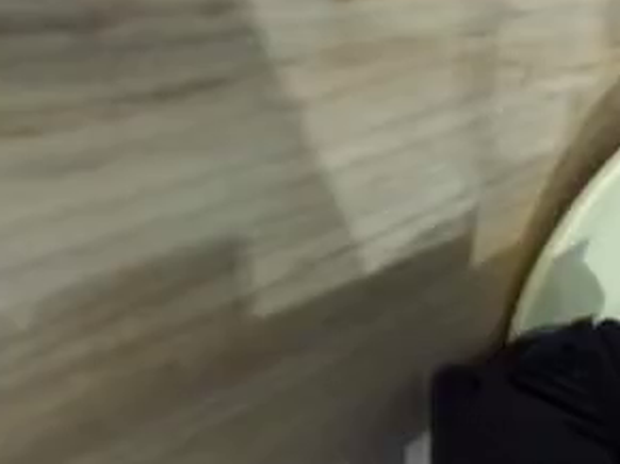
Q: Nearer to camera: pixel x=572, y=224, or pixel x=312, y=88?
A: Pixel x=312, y=88
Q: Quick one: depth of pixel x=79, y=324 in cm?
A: 9.7 centimeters
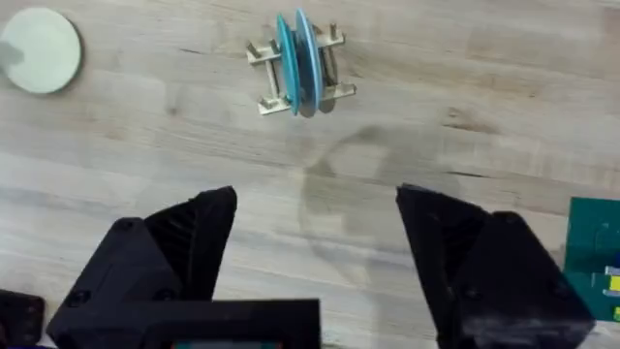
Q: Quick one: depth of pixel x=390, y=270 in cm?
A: 48.3 centimeters
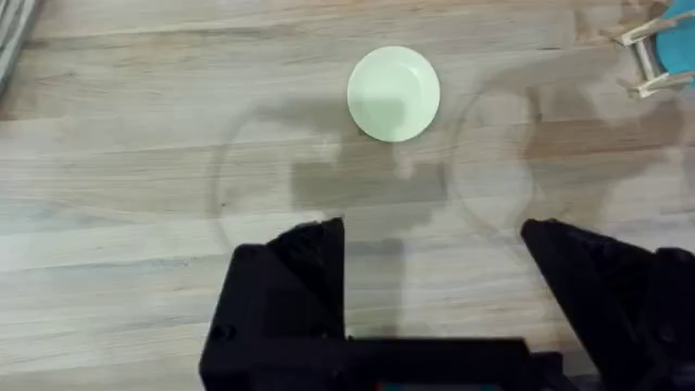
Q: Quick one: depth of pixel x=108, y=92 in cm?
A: 47.7 centimeters
